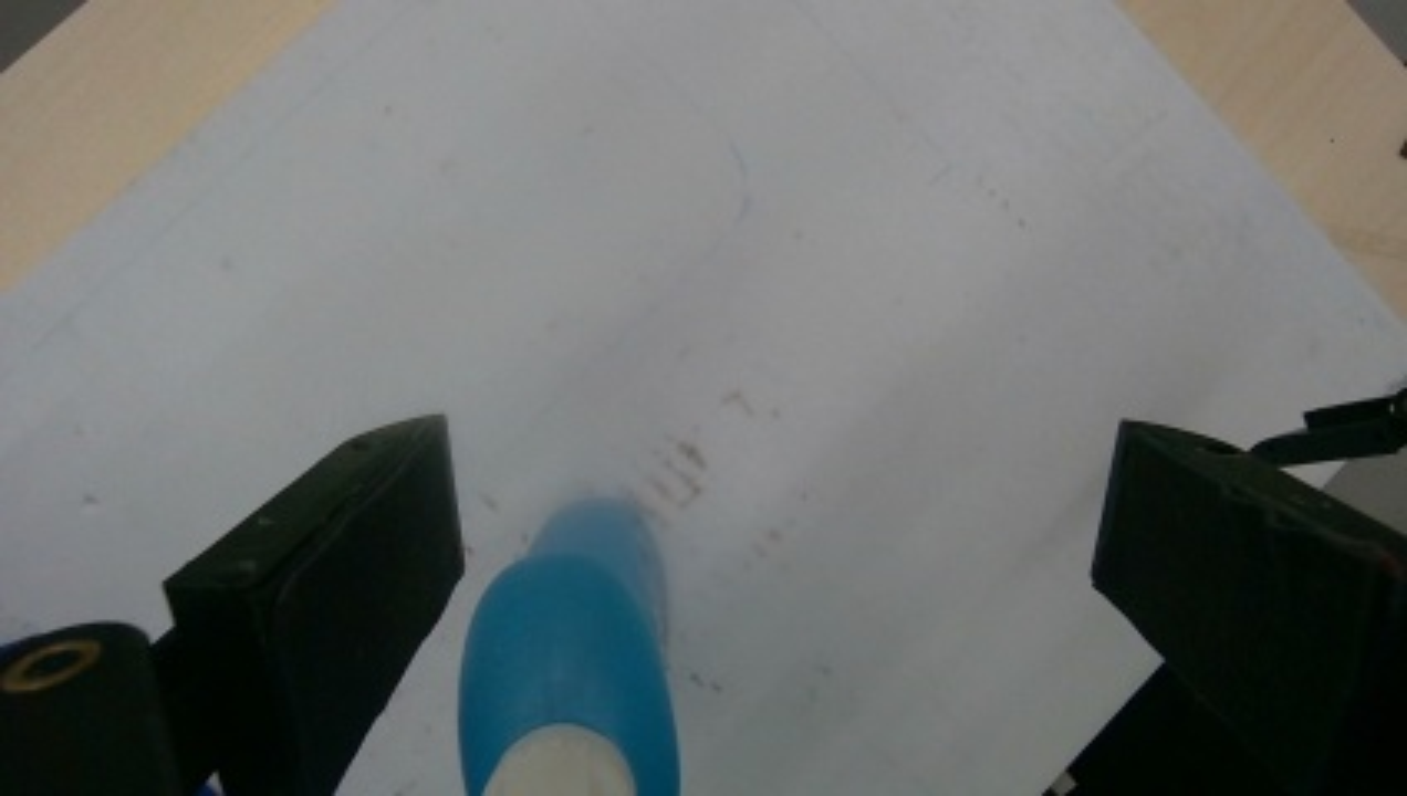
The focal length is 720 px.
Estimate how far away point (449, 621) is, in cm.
32.7
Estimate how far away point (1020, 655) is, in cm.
34.8
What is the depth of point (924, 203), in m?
0.351
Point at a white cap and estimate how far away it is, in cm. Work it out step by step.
Position in the image: (565, 761)
Edges: (502, 759), (622, 759)
Apparent size = 622 - 502 = 120 px
Real size: about 2.5 cm
Depth = focal length * real size / apparent size = 720 * 2.5 / 120 = 15.0 cm
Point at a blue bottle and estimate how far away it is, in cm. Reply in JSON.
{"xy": [565, 691], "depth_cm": 16.2}
